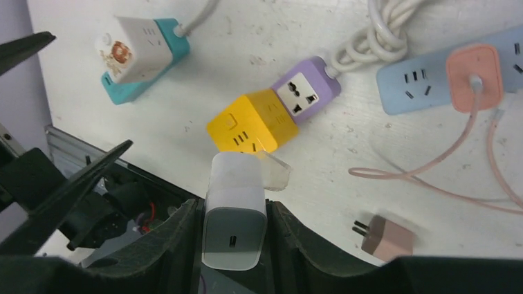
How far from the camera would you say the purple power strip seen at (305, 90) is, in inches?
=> roughly 11.7 inches
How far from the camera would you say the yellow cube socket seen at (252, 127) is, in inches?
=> roughly 10.9 inches
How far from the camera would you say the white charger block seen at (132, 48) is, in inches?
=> roughly 12.4 inches
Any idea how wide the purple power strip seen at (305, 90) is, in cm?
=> roughly 5.2 centimeters
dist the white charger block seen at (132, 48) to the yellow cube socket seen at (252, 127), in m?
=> roughly 0.159 meters
